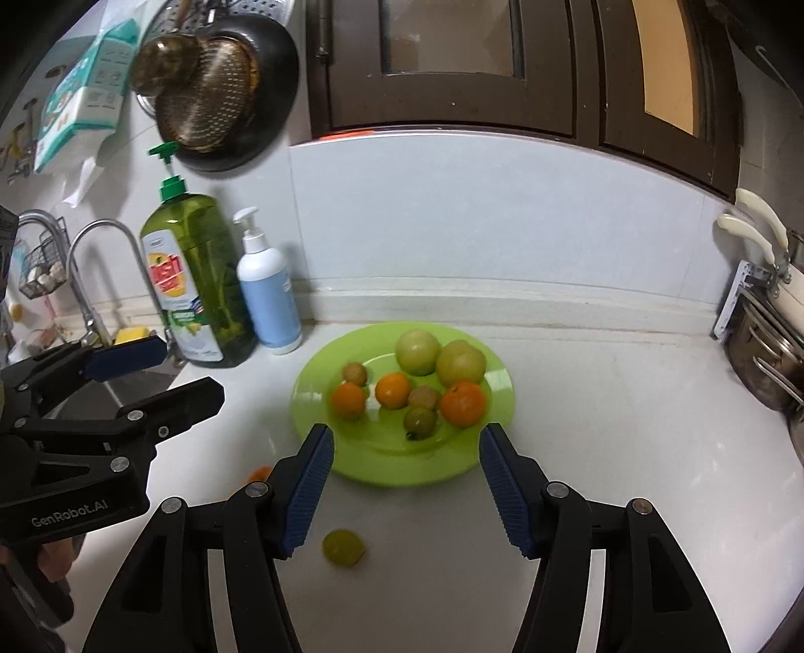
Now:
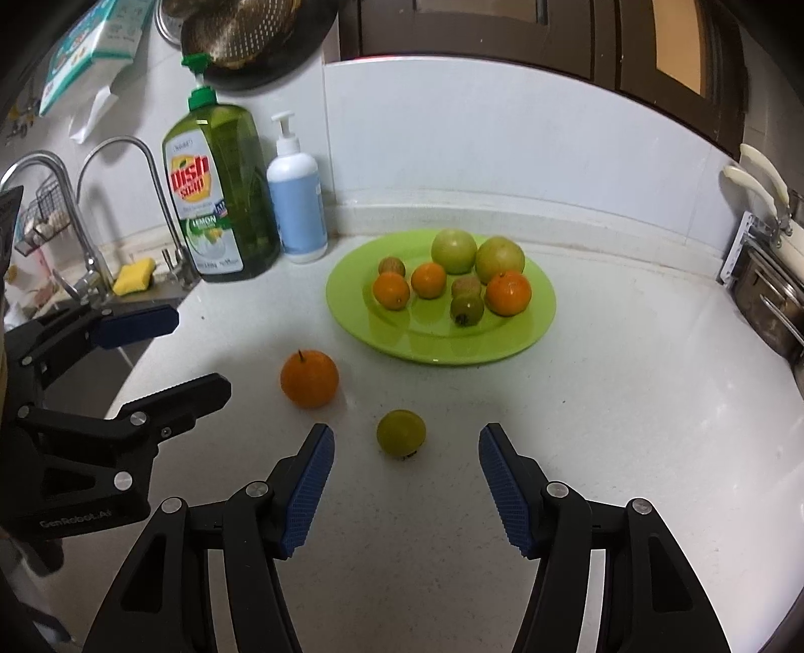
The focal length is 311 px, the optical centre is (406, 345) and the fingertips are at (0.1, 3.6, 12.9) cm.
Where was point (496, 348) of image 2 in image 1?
[443, 468]
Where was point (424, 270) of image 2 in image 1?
[385, 382]
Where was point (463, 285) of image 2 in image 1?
[418, 398]
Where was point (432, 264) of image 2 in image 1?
[393, 373]
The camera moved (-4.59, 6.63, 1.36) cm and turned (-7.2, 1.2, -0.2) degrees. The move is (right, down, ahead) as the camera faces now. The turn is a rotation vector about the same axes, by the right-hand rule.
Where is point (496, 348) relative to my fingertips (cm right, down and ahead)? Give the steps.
In image 1: (443, 468)
Lens distortion: too large to triangulate
Estimated depth ≈ 23.0 cm
Right of the camera ≈ 6.9 cm
Down from the camera ≈ 0.3 cm
Offset = (right, down, depth) - fingertips = (6.9, 0.3, 23.0) - (0.1, 3.6, 12.9) = (6.8, -3.3, 10.1) cm
Between the fingers? no
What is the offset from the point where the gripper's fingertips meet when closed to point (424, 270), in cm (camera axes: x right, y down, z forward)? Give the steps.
In image 1: (385, 382)
Lens distortion: small
Without the rotation = (385, 382) rotated by (7.2, -1.2, 0.2) degrees = (379, 343)
Shift in y = 343 - 270 = 73 px
Pixels from centre = 343 - 345 = -2 px
Depth = (focal length · move down - pixels from centre · move ahead) / shift = (311 · 6.63 - (-2) · 1.36) / 73 = (2061.93 - (-2.72)) / 73 = 2064.65 / 73 = 28.3 cm
Right of the camera = (x - centre x) · depth / focal length = (424 - 406) · 28.3 / 311 = 1.6 cm
Down from the camera = (y - centre y) · depth / focal length = (270 - 345) · 28.3 / 311 = -6.8 cm
Offset = (right, down, depth) - fingertips = (1.6, -6.8, 28.3) - (0.1, 3.6, 12.9) = (1.5, -10.4, 15.4) cm
Between the fingers? no
